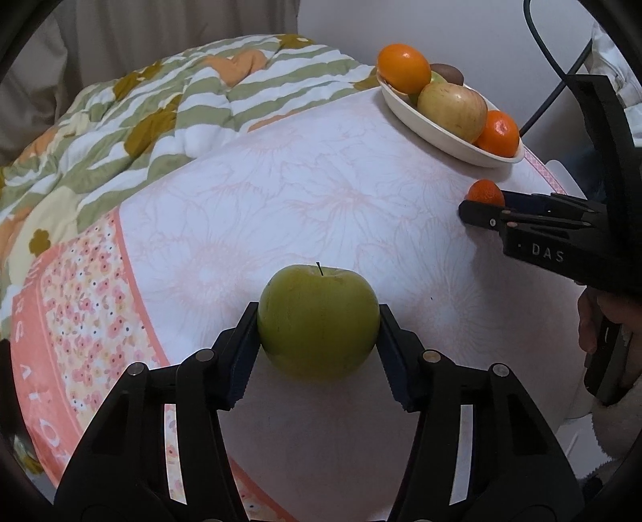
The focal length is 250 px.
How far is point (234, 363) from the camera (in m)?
0.071
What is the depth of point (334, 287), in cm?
8.9
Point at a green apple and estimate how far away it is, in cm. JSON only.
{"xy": [317, 318], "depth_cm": 8.3}
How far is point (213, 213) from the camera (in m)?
0.154
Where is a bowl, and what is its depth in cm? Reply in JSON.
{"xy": [437, 136], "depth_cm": 18.7}
